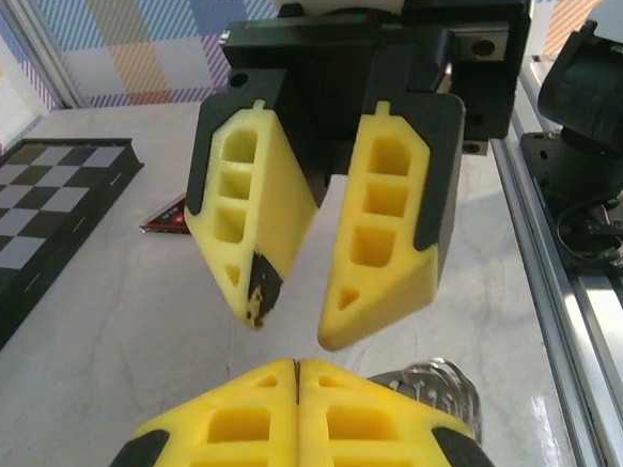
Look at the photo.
What's the distance to pixel (309, 295) from the camera position? -> 37.2cm.
At what distance from the camera does the chequered board near (13, 215) appear? -> 44.3cm.
Please compare pixel (251, 309) and pixel (598, 189) and say which is nearer to the camera. -> Pixel (251, 309).
what depth is pixel (111, 74) at -> 74.4cm.
